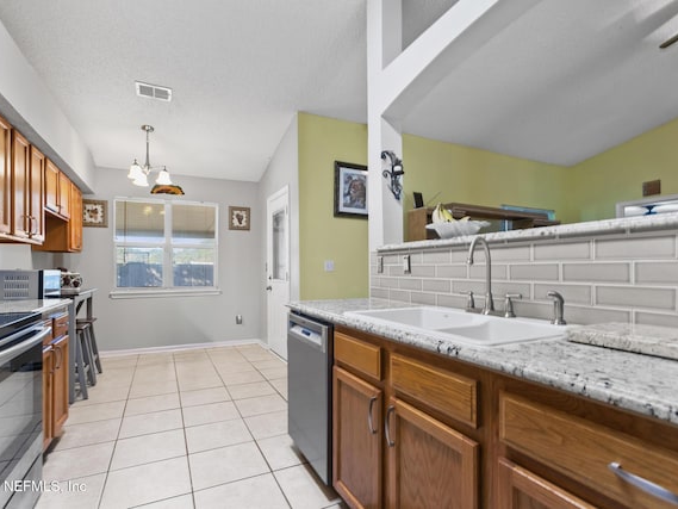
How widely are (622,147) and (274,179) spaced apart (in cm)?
448

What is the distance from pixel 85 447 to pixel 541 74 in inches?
188

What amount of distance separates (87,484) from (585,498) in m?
2.26

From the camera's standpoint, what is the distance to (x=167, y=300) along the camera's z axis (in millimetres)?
4674

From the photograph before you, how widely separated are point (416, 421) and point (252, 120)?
347 cm

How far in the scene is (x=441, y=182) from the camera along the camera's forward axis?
4.33 m

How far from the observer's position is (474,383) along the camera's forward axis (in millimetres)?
850

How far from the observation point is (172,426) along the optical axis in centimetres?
246

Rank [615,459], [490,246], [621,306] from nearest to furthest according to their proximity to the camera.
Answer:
[615,459]
[621,306]
[490,246]

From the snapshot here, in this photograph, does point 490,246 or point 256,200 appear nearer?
point 490,246

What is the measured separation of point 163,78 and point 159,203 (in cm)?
222

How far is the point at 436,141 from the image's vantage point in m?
4.32

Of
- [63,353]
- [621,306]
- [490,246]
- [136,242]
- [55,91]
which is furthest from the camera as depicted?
[136,242]

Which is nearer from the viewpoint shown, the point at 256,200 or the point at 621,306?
the point at 621,306

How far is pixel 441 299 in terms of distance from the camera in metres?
1.73

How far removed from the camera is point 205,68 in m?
2.87

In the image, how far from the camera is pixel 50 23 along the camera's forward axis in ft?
7.53

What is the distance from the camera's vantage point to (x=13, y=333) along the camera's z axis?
4.67ft

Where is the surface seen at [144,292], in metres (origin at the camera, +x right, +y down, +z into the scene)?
(-2.58, 0.50, 4.55)

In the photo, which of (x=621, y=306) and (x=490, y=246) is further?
(x=490, y=246)

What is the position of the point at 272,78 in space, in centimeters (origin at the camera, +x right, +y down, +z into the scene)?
(-60, -157, 307)

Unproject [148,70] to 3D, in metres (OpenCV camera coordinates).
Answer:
(-1.56, -1.50, 2.81)

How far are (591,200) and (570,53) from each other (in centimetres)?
246
